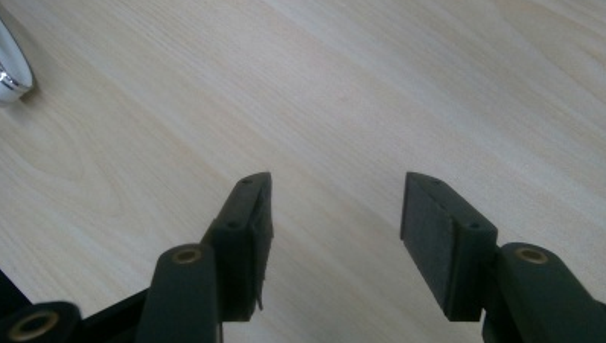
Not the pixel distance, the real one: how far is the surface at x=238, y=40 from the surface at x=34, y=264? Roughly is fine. 6 inches
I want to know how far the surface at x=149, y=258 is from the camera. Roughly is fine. 6 inches
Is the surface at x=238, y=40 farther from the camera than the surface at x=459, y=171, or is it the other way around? the surface at x=238, y=40
